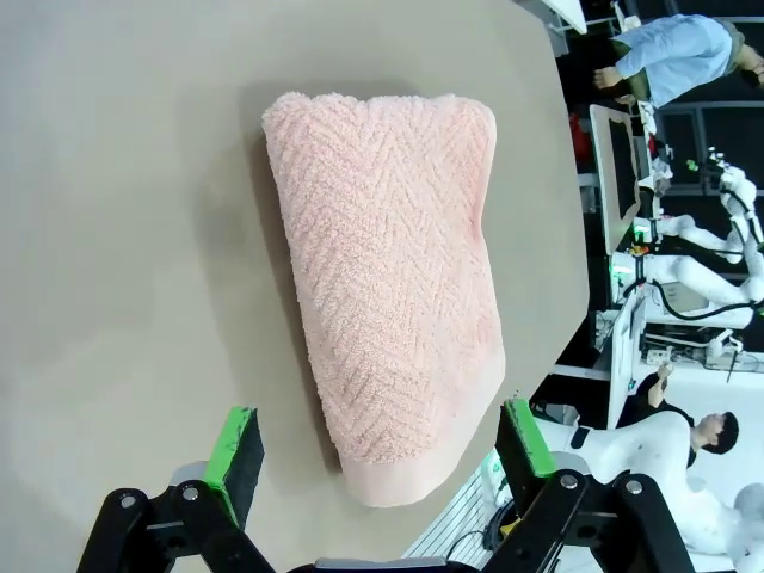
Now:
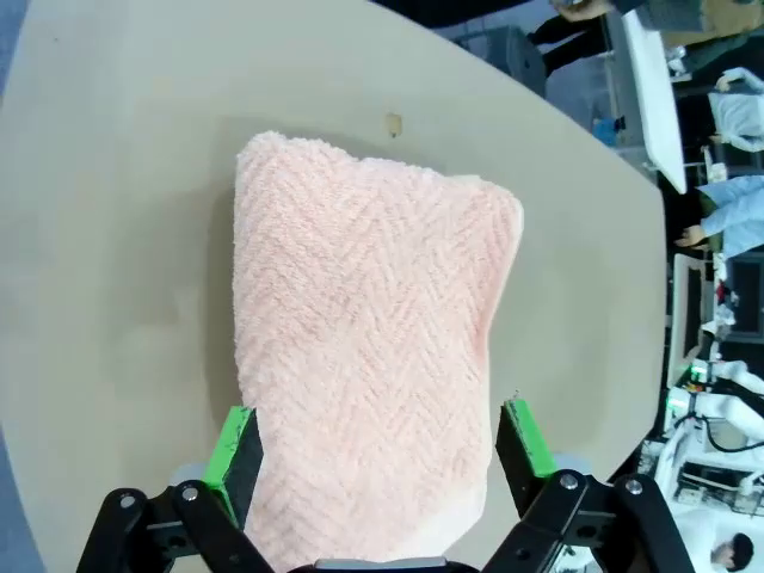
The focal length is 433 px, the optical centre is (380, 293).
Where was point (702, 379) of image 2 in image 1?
[647, 238]
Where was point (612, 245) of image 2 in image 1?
[448, 79]
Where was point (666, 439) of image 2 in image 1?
[619, 307]
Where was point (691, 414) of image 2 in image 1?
[641, 280]
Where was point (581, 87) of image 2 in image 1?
out of view
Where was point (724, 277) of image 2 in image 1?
[654, 130]
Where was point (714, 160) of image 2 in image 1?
[626, 14]
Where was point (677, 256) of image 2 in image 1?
[593, 107]
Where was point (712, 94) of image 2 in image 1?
out of view
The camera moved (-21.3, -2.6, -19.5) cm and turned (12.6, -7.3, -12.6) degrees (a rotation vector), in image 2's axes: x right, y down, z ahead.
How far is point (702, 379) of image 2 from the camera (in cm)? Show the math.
In image 1: (647, 238)
Lens distortion: too large to triangulate
Estimated depth ≈ 210.4 cm
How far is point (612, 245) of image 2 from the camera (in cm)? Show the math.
In image 1: (448, 79)
Lens distortion: too large to triangulate
Estimated depth ≈ 62.2 cm
